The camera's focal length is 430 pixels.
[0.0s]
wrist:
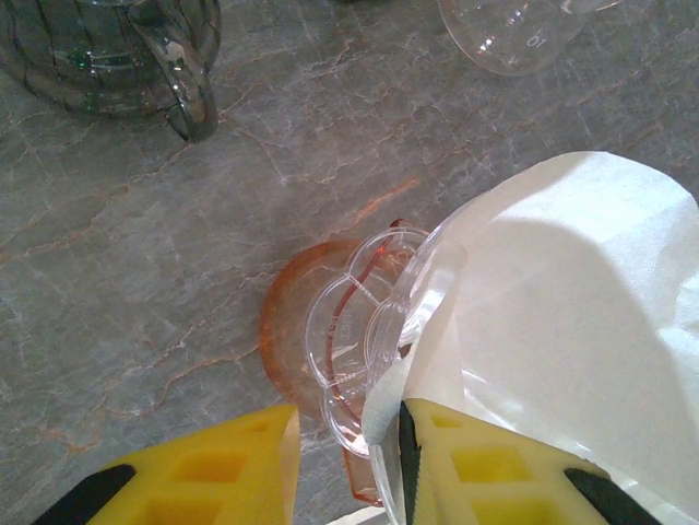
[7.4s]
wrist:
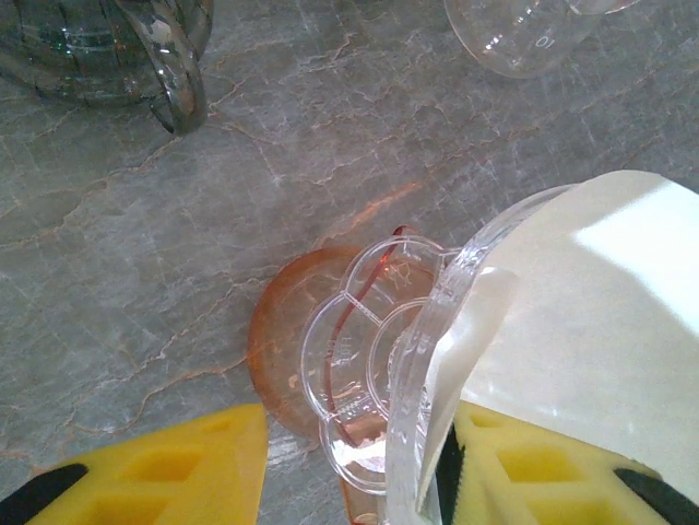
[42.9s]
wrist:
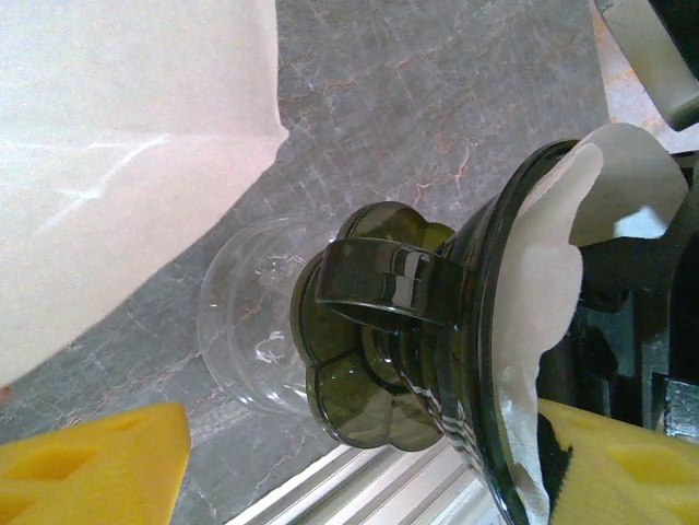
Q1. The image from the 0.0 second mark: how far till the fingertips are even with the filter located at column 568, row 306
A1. 4 cm.

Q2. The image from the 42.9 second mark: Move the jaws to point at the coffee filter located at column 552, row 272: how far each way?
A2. Right: 4 cm, then up: 3 cm.

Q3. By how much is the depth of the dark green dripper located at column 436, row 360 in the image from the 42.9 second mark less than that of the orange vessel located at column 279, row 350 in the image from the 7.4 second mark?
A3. 13 cm.

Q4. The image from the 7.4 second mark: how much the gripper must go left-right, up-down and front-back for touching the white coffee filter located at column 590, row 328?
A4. Right: 7 cm, then up: 0 cm, then forward: 3 cm.

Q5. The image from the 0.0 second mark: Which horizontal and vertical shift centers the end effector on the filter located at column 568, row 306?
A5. Right: 6 cm, then up: 1 cm.

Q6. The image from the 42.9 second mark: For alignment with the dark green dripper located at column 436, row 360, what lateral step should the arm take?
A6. Right: 2 cm.

